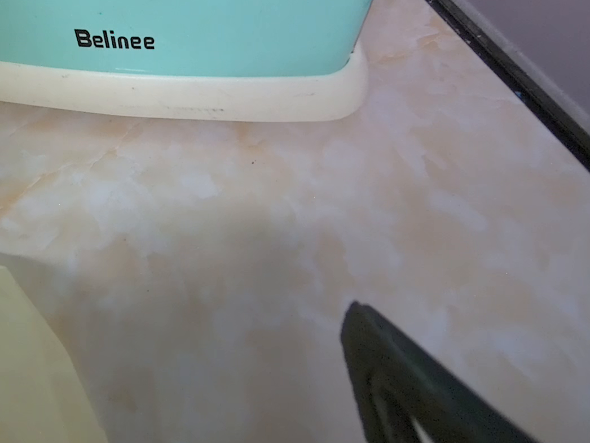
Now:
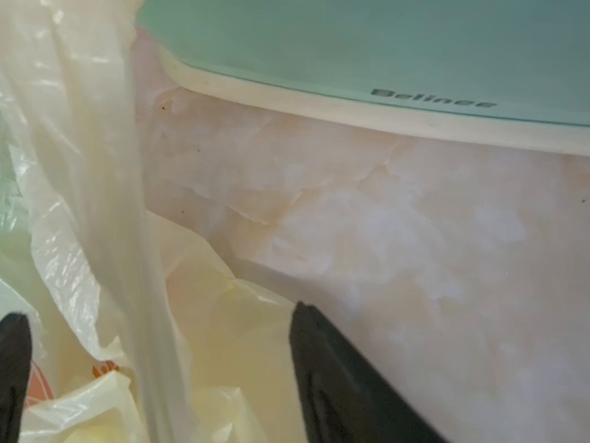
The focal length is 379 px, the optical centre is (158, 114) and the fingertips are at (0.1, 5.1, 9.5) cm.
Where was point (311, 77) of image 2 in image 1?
[32, 28]
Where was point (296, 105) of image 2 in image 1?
[36, 82]
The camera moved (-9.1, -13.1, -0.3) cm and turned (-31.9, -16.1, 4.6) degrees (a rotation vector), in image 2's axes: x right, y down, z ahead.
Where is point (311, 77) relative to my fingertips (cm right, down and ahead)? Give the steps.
In image 1: (32, 28)
Lens distortion: small
With the camera's turn undone = (32, 28) rotated by (31.9, 16.1, -4.6) degrees = (104, -233)
Disparity in y = -233 - 77 = -310 px
Pixels from centre = -233 - 114 = -347 px
Depth = (focal length × move down - pixels from centre × move ahead) / disparity = (379 × (-13.1) - (-347) × (-0.3)) / (-310) = (-4964.9 - 104.1) / (-310) = -5069 / (-310) = 16.4 cm
Right of the camera = (x - centre x) × depth / focal length = (311 - 158) × 16.4 / 379 = 6.6 cm
Down from the camera = (y - centre y) × depth / focal length = (77 - 114) × 16.4 / 379 = -1.6 cm
From the fingertips = (right, down, depth) - fingertips = (6.6, -1.6, 16.4) - (0.1, 5.1, 9.5) = (6.5, -6.7, 6.9) cm
Between the fingers? no
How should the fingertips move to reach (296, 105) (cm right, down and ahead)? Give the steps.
In image 1: (36, 82)
Lens distortion: small
With the camera's turn undone = (36, 82) rotated by (31.9, 16.1, -4.6) degrees = (123, -152)
Disparity in y = -152 - 105 = -257 px
Pixels from centre = -152 - 114 = -266 px
Depth = (focal length × move down - pixels from centre × move ahead) / disparity = (379 × (-13.1) - (-266) × (-0.3)) / (-257) = (-4964.9 - 79.8) / (-257) = -5044.7 / (-257) = 19.6 cm
Right of the camera = (x - centre x) × depth / focal length = (296 - 158) × 19.6 / 379 = 7.1 cm
Down from the camera = (y - centre y) × depth / focal length = (105 - 114) × 19.6 / 379 = -0.5 cm
From the fingertips = (right, down, depth) - fingertips = (7.1, -0.5, 19.6) - (0.1, 5.1, 9.5) = (7.0, -5.6, 10.1) cm
Between the fingers? no
